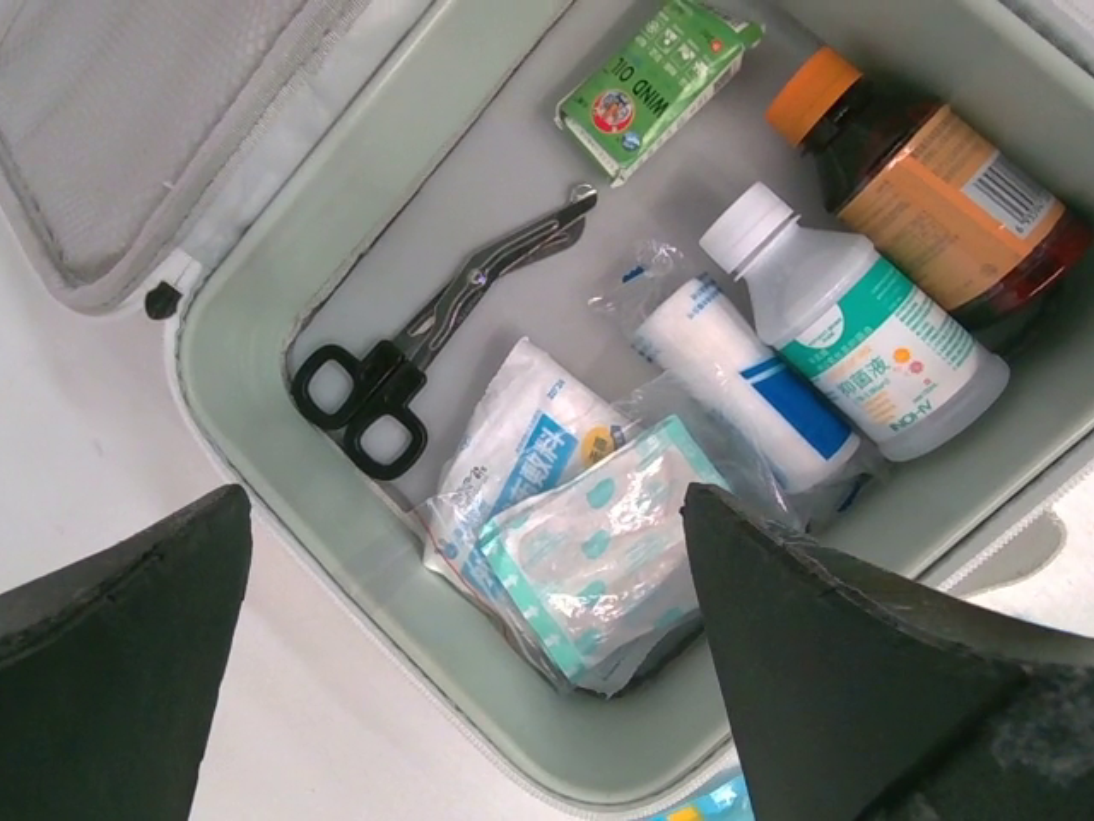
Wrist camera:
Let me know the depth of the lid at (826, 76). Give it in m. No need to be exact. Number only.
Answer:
0.23
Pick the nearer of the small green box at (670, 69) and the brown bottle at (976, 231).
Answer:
brown bottle
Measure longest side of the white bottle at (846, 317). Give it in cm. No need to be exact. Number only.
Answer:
10
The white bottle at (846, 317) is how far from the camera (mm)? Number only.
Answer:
228
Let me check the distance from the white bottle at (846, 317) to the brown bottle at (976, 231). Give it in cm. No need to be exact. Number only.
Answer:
4
